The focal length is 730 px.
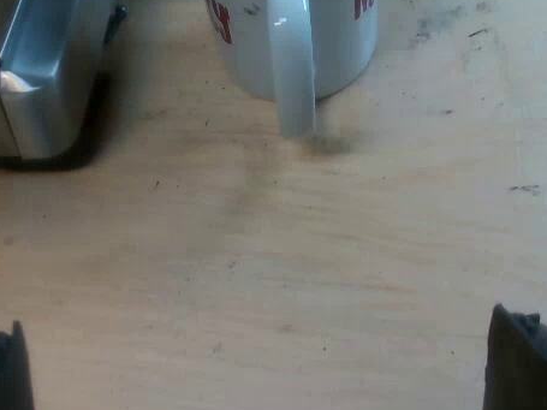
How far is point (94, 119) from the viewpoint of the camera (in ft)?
1.219

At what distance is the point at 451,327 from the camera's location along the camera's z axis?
0.949ft

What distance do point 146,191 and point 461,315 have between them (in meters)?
0.152

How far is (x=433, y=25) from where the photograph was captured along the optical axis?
1.230 feet

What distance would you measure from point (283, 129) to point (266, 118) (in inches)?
1.79

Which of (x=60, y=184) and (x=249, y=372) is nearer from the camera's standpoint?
(x=249, y=372)

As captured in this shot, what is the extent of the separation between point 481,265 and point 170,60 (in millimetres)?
191

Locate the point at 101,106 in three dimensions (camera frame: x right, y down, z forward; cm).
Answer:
(-8.8, -5.0, 37.6)

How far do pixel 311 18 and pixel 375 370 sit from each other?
148mm

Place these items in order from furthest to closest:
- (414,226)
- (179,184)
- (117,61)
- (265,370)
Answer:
(117,61) > (179,184) > (414,226) > (265,370)

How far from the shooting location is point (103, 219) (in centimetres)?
33.9

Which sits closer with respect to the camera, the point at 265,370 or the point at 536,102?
the point at 265,370

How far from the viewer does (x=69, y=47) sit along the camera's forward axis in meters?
0.329

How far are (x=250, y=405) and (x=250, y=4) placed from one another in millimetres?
163

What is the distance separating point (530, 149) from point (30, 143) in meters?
0.224

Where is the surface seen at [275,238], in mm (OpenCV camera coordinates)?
(1, 15, 321)

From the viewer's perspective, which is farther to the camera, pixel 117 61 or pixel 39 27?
pixel 117 61

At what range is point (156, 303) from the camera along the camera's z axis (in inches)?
12.28

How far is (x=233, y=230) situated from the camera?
0.326 metres

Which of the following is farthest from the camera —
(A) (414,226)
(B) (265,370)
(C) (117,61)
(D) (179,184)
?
(C) (117,61)

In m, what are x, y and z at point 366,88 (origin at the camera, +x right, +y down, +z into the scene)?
(0.045, -0.056, 0.359)

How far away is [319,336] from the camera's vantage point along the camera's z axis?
0.294 meters

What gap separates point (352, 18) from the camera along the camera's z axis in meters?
0.327
